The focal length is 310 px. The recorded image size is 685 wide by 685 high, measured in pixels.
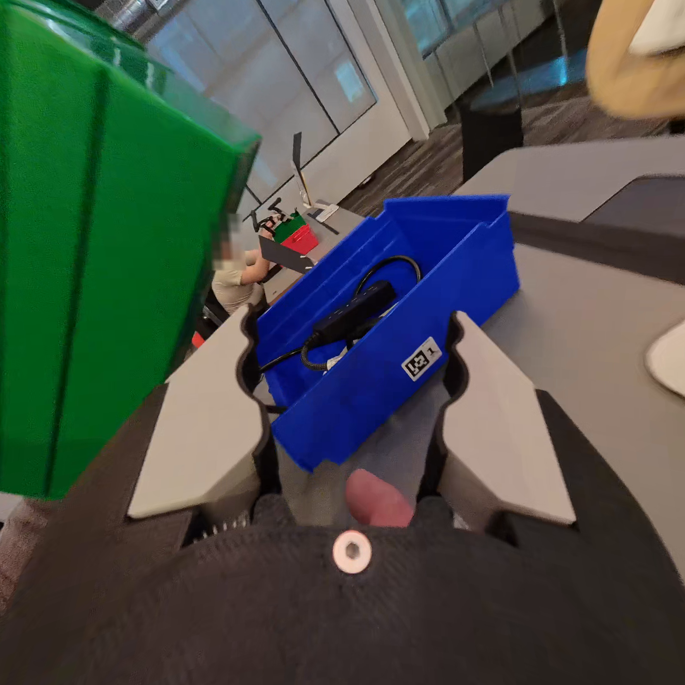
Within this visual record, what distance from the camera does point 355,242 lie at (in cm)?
43.6

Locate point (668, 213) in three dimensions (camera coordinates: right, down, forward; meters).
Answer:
(0.296, -0.116, 0.271)

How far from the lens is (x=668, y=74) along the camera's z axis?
12.7 centimetres

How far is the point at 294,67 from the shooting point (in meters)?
4.054

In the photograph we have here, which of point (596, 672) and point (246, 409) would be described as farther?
point (246, 409)

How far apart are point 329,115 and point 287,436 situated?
528.9 cm

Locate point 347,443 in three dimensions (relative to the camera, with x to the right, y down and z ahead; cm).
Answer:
(0.6, 10.0, 30.7)

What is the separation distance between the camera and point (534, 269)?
1.072 feet

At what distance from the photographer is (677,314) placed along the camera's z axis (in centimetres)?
21.7

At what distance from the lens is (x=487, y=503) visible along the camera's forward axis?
2.43 inches

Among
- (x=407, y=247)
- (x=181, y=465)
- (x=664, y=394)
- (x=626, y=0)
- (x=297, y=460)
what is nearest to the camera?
(x=181, y=465)

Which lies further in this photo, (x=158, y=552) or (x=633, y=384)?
(x=633, y=384)

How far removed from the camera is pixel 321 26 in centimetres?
394.3

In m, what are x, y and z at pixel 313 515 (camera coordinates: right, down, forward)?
(-0.026, 0.165, 0.299)

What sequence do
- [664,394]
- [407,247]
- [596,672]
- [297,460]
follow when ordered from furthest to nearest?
1. [407,247]
2. [297,460]
3. [664,394]
4. [596,672]

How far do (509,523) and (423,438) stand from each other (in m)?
0.232

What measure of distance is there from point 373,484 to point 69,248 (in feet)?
0.600

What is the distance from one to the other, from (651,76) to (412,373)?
236mm

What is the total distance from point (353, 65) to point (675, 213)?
5.388 m

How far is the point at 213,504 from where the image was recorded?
0.204 ft

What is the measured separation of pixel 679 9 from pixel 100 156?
24.1 cm

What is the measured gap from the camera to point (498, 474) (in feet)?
0.214

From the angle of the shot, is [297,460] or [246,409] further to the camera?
[297,460]
